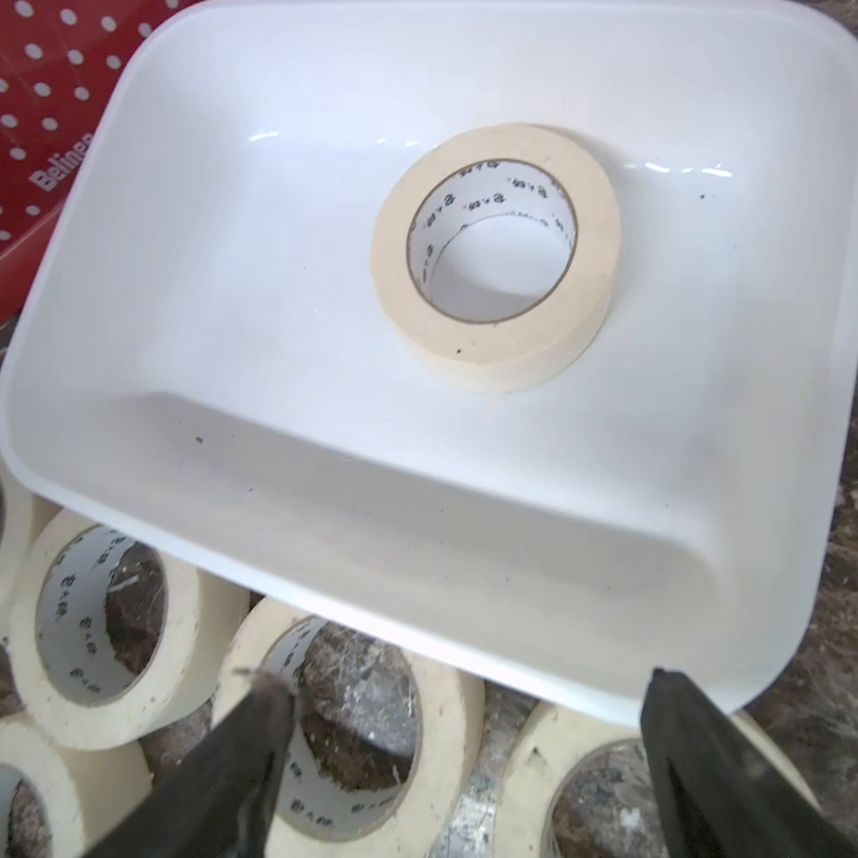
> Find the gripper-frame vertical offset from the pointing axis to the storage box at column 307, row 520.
Down by 6.6 centimetres.
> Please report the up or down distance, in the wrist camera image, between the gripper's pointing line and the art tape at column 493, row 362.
Up by 1.8 centimetres.
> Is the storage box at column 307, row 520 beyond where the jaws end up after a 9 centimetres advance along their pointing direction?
Yes.
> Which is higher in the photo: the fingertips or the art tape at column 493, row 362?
The art tape at column 493, row 362.
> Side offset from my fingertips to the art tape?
Right by 0.8 centimetres.
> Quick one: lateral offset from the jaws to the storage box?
Left by 8.8 centimetres.
